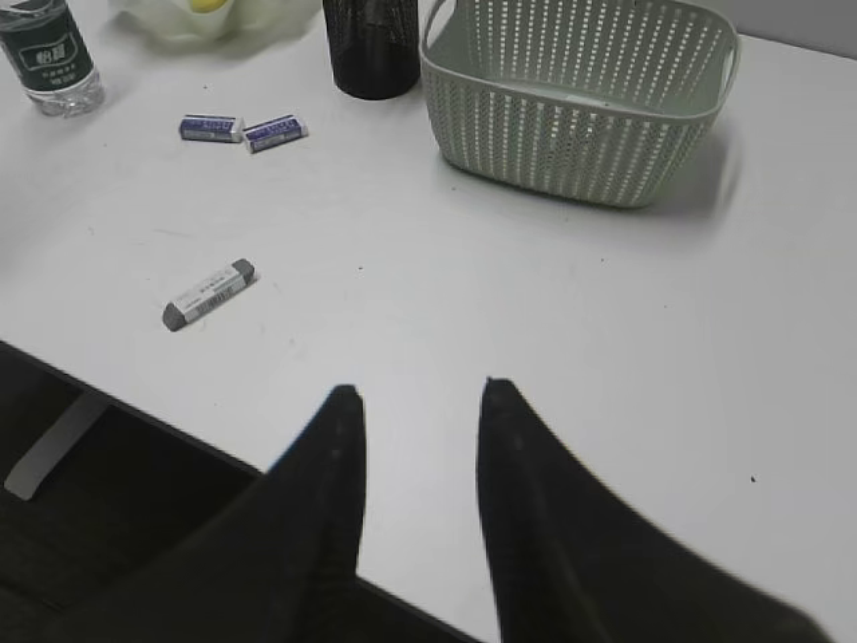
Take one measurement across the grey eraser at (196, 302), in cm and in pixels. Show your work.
Real size ~ 6.6 cm
Edge pixels: (163, 324), (253, 265)
Apparent size = sqrt((253 - 163)**2 + (324 - 265)**2) = 108 px
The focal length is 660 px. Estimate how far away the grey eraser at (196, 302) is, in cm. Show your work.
Distance = focal length * real size / apparent size = 660 * 6.6 / 108 = 40.3 cm
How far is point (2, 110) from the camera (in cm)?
55.2
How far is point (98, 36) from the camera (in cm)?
61.7
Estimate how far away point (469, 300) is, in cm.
42.4
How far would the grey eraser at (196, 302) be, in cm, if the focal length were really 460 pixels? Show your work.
Distance = focal length * real size / apparent size = 460 * 6.6 / 108 = 28.1 cm
